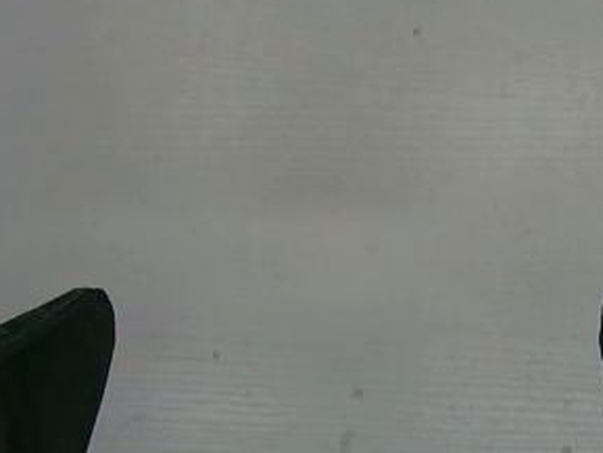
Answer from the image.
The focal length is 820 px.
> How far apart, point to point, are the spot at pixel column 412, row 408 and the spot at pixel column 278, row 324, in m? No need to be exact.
0.07 m
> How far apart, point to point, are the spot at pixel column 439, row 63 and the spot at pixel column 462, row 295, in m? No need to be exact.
0.10 m
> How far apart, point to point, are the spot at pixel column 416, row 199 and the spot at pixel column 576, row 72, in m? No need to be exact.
0.09 m
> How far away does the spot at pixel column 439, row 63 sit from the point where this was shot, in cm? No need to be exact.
34 cm
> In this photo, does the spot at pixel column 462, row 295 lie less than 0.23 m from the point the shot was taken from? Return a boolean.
false
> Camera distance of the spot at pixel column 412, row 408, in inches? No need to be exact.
13 in
